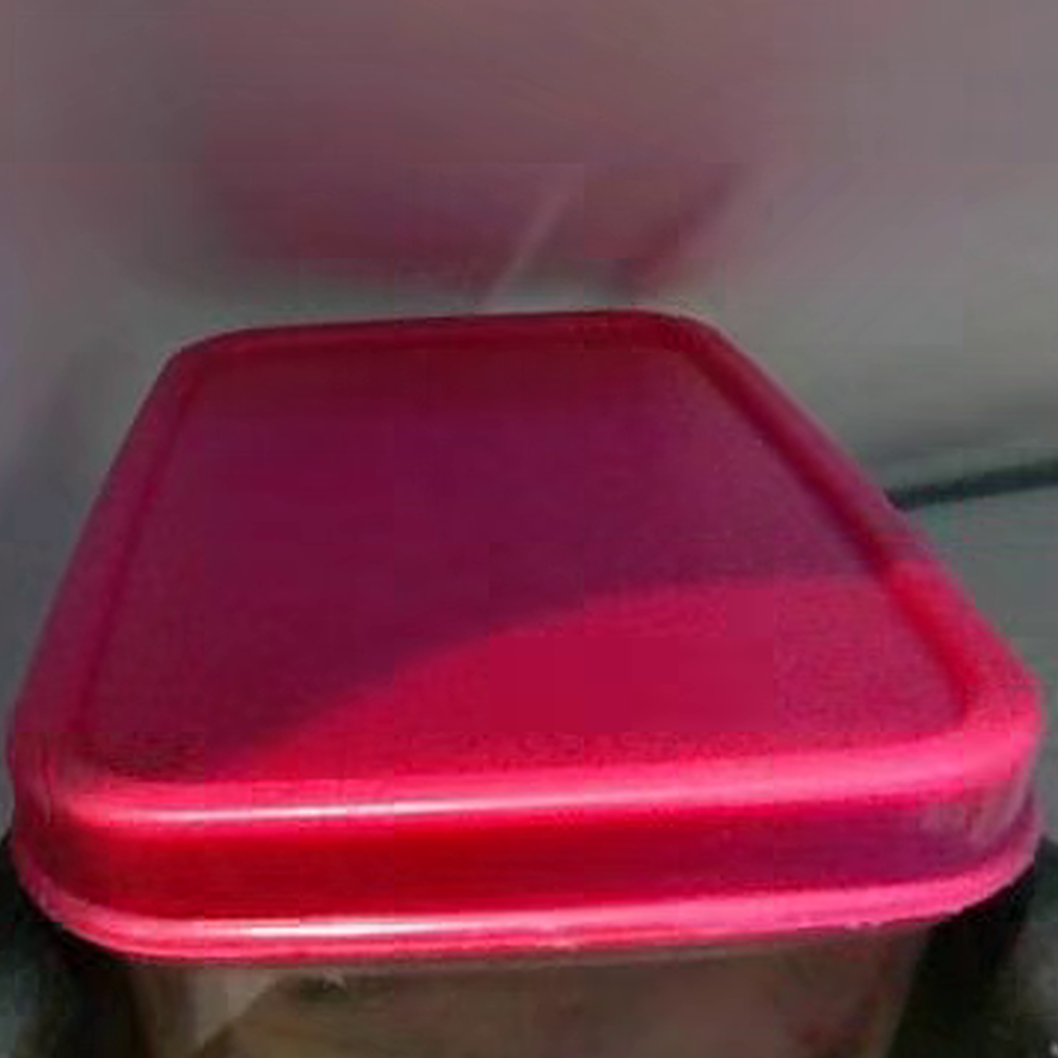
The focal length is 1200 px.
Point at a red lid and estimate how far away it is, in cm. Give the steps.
Location: (475, 638)
Edge pixels: (40, 655), (973, 615)
Size in pixels = √((973 − 40)² + (655 − 615)²) = 934 px
Real size ≈ 5.6 cm
Depth = focal length × real size / size in pixels = 1200 × 5.6 / 934 = 7.2 cm
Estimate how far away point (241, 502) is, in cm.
8.7
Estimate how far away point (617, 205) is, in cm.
10.3
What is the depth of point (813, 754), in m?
0.06
